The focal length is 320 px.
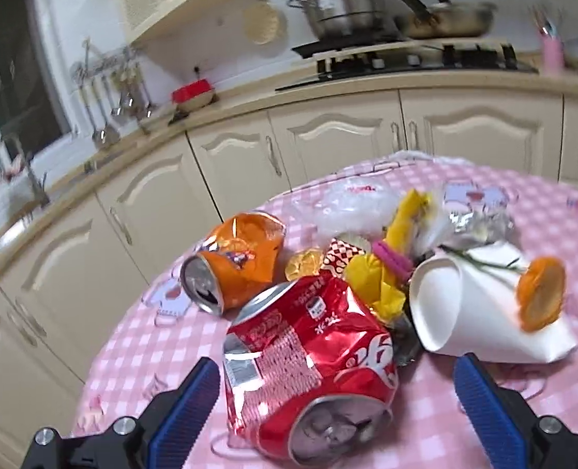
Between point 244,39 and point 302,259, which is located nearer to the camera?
point 302,259

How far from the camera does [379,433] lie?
0.135 meters

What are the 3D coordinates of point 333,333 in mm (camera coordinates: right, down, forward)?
(23, 52, 159)

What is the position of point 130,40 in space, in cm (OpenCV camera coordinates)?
(-90.5, -108.0, 135.0)

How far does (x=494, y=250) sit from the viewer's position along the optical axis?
0.184 meters

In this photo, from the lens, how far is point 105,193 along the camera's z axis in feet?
3.023

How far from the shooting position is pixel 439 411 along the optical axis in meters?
0.136

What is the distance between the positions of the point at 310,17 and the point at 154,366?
108.5cm

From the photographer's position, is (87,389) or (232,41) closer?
(87,389)

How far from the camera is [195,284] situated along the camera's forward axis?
0.259 metres

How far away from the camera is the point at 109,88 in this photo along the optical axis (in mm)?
1358

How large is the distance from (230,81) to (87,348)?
1.447 meters

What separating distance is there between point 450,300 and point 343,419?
3.11 inches

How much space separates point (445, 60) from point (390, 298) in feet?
3.152

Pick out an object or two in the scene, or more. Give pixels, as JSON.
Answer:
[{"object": "orange can", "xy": [234, 261]}, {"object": "crushed red can", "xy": [313, 377]}]

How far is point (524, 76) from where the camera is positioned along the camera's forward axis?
0.502m

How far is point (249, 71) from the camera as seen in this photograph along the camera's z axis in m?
1.512

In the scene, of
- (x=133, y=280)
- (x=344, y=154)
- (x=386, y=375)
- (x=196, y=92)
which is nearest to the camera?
(x=386, y=375)
